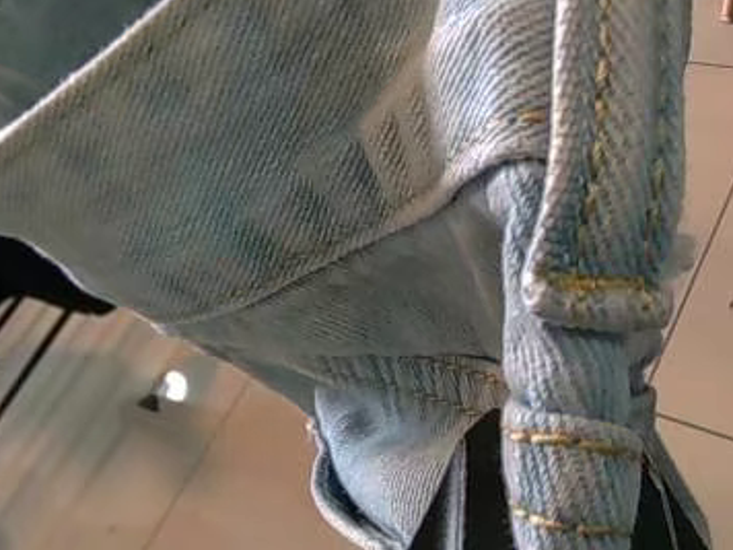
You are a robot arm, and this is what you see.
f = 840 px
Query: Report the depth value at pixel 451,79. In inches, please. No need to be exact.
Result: Close to 4in.
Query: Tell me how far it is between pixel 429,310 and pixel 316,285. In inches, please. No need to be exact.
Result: Around 1in, point to point.
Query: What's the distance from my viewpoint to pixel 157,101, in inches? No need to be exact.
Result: The depth is 5in.
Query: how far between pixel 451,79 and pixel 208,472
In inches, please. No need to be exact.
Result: Straight line: 42in.
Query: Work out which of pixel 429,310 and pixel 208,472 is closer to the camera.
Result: It looks like pixel 429,310 is nearer.
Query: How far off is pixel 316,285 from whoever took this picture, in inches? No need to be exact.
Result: 5in from the camera.
